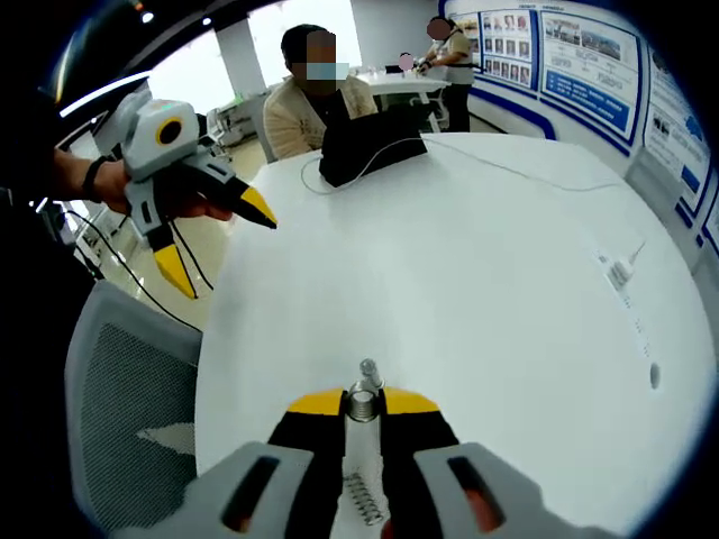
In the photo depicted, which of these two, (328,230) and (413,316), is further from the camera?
(328,230)

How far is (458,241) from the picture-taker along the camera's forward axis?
284 millimetres

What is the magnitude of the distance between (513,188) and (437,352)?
340 millimetres

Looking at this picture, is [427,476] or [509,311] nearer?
[427,476]

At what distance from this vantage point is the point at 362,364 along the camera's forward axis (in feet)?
0.50

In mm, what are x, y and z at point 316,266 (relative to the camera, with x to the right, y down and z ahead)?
(-60, -14, 290)

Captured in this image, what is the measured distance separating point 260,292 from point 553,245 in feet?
1.34

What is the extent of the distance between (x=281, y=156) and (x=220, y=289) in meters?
0.58

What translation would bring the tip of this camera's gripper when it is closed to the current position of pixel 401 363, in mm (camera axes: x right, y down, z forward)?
(30, 16, 80)

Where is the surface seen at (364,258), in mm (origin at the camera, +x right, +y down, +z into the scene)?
(1, -23, 287)

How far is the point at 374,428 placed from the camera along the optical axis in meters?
0.17

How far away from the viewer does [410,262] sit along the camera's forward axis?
0.28 meters

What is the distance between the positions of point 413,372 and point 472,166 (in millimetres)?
403

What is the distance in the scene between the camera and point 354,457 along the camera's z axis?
0.16 meters

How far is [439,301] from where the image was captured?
23.8 cm

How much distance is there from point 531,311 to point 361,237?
0.23 meters

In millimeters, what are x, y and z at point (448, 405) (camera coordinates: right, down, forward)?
(73, 111, 174)

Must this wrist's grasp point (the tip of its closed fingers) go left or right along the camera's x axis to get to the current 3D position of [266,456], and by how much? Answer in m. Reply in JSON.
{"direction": "left", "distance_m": 0.031}

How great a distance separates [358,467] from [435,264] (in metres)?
0.23

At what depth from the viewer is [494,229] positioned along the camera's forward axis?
28.9cm

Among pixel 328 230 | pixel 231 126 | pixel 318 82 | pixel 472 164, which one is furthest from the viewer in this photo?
pixel 231 126

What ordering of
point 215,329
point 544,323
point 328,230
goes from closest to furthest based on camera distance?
point 544,323
point 215,329
point 328,230

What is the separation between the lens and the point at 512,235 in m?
0.28

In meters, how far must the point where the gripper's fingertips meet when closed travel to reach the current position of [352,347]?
0.10

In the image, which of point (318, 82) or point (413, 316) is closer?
point (413, 316)

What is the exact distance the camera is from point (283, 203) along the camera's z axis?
0.39 m

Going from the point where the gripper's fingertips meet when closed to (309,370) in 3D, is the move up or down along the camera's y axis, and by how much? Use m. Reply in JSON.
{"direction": "down", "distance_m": 0.027}
